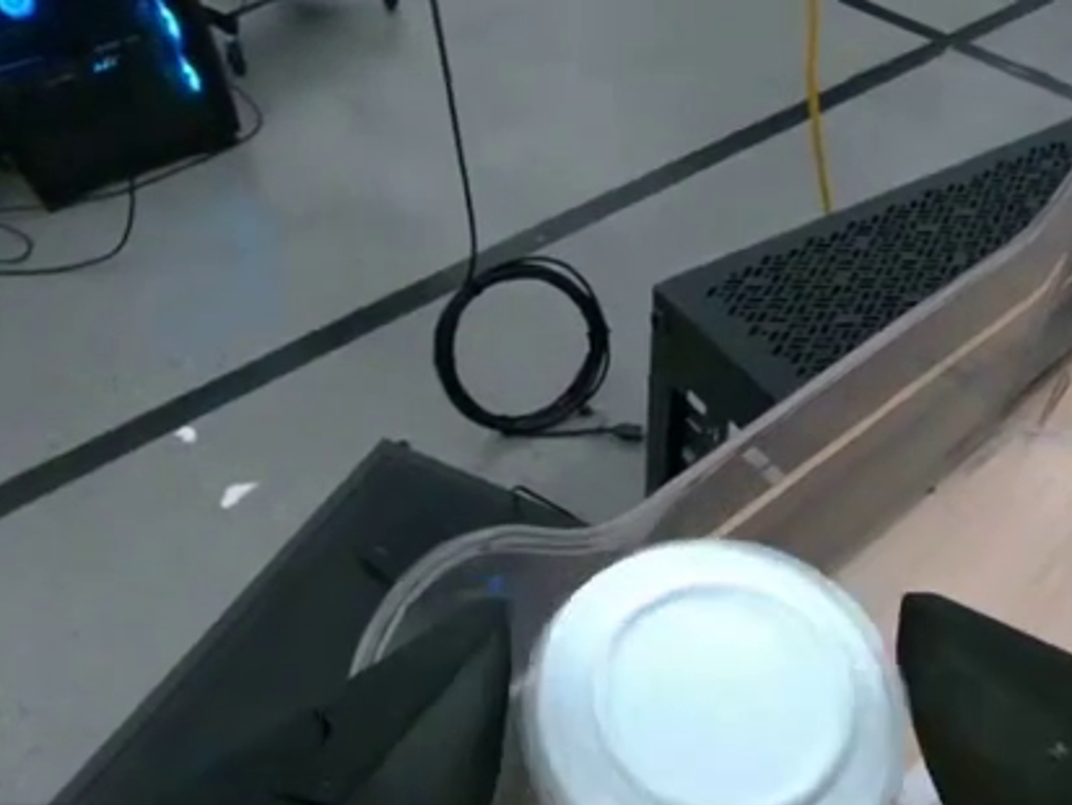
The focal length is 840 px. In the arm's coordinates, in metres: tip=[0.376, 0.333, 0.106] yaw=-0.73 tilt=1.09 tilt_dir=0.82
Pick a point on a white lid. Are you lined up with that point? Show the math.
White lid: at (715, 686)
Spot straight below the gripper: (696, 622)
Error right in the picture ≈ 0.001 m
Error up in the picture ≈ -0.013 m
Picture right, in the arm's axes = (cos(yaw), sin(yaw)) = (cos(-0.73), sin(-0.73)) = (0.745, -0.667)
Picture up, in the arm's axes = (-sin(yaw), cos(yaw)) = (0.667, 0.745)
Move = error right × picture right + error up × picture up = 0.001 × (0.745, -0.667) + (-0.013) × (0.667, 0.745) = (-0.008, -0.010) m
New position = tip + move = (0.376, 0.333) + (-0.008, -0.010) = (0.368, 0.323) m
Distance to move = √((-0.008)² + (-0.010)²) = 0.013 m
Lined up (within 0.02 m)? 0.013 < 0.02, so yes
